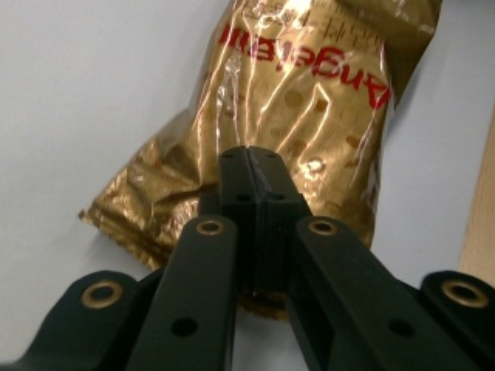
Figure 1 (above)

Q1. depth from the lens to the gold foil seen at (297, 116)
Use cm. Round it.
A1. 12 centimeters

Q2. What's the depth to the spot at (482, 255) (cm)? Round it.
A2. 13 centimeters

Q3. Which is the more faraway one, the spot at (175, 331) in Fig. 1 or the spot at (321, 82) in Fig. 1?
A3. The spot at (321, 82) in Fig. 1

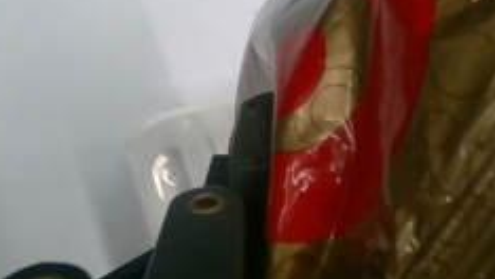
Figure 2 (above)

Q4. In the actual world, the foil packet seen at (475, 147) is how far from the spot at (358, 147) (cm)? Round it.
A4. 2 centimeters

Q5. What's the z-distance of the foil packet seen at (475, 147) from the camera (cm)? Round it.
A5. 5 centimeters

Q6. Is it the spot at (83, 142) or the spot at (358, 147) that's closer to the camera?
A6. The spot at (358, 147)

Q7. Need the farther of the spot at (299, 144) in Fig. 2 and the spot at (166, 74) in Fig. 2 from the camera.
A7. The spot at (166, 74) in Fig. 2

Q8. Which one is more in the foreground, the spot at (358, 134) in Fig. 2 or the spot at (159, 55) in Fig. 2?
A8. The spot at (358, 134) in Fig. 2

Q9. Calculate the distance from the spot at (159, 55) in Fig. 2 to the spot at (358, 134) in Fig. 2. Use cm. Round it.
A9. 30 centimeters

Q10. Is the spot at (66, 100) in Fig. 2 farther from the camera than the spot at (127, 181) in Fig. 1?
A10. Yes

